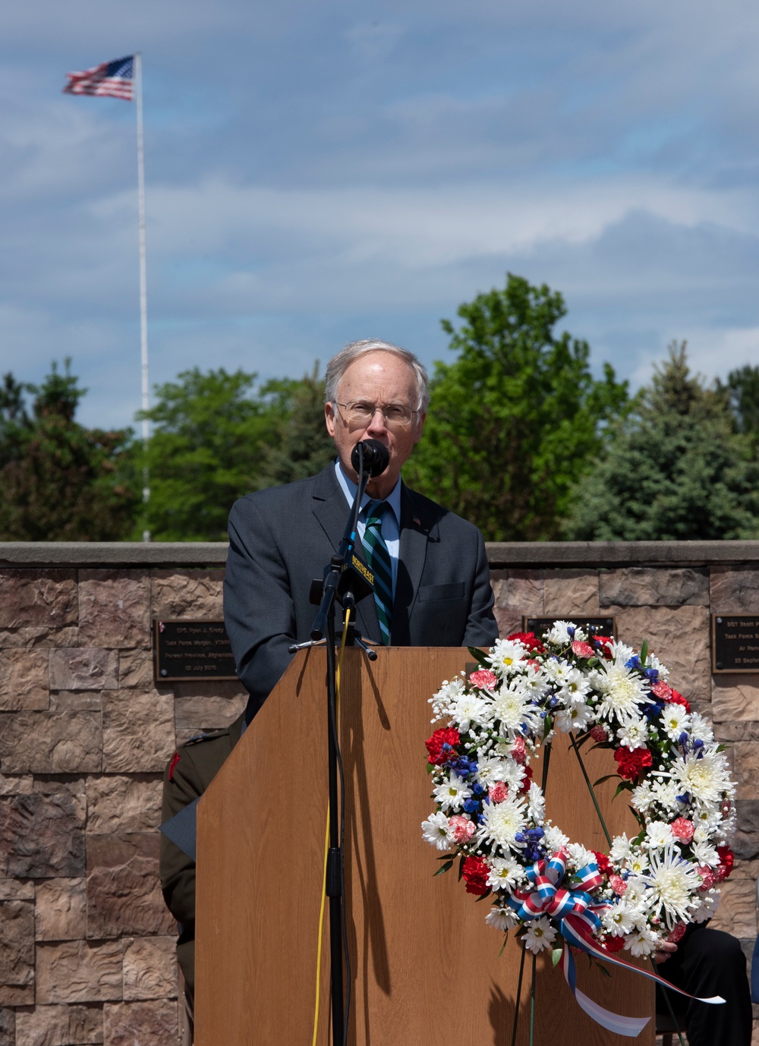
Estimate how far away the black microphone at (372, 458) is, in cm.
547.3
